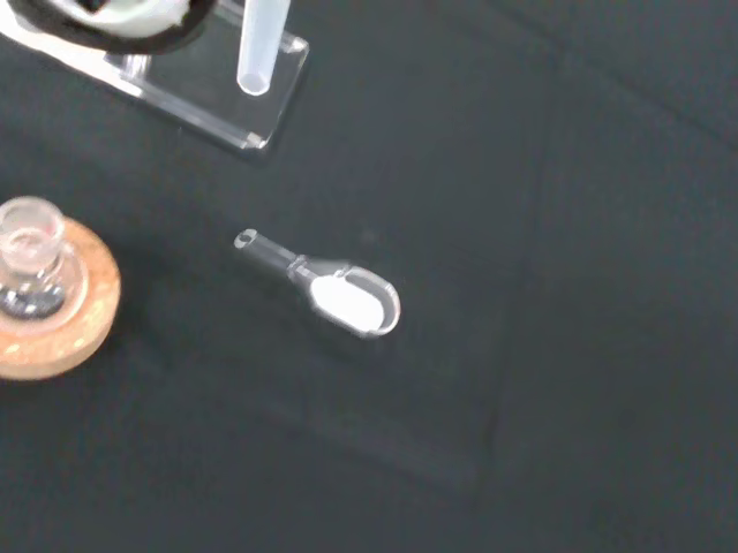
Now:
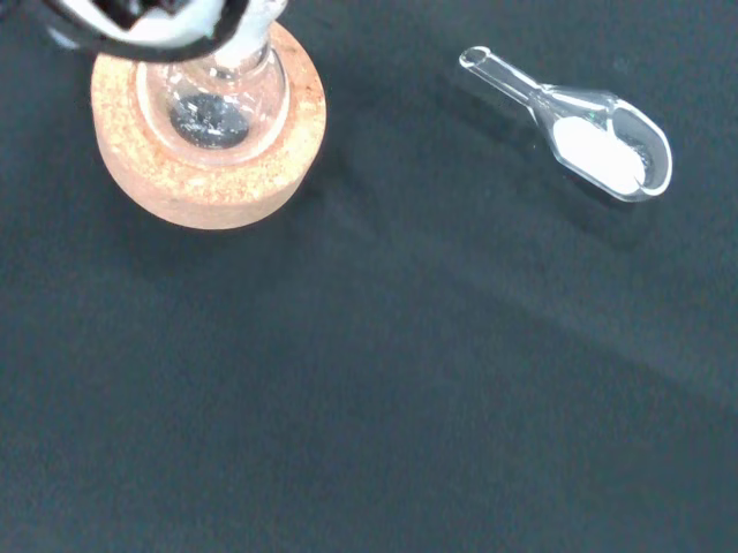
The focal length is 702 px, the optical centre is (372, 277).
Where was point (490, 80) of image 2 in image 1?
[260, 253]
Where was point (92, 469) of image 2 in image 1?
out of view
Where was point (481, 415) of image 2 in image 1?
[249, 510]
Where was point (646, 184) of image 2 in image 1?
[381, 324]
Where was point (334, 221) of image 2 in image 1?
[132, 367]
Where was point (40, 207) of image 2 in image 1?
out of view
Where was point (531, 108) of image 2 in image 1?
[290, 275]
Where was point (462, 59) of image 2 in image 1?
[238, 239]
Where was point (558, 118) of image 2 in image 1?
[315, 277]
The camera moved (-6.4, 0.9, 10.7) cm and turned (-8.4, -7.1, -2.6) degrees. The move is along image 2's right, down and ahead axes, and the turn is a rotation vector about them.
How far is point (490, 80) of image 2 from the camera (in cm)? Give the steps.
In image 1: (260, 253)
Lens distortion: small
Corrected for the turn = (260, 253) rotated by (8.4, 7.1, 2.6) degrees = (350, 146)
Disparity in x = 350 - 490 = -140 px
Pixels from centre = 350 - 372 = -22 px
Depth = (focal length · move right - pixels from centre · move ahead) / disparity = (702 · (-6.4) - (-22) · 10.7) / (-140) = (-4492.8 - (-235.4)) / (-140) = -4257.4 / (-140) = 30.4 cm
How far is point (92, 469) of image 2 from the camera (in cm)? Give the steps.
In image 1: out of view, so can't triangulate
Estimated depth ≈ 23.1 cm
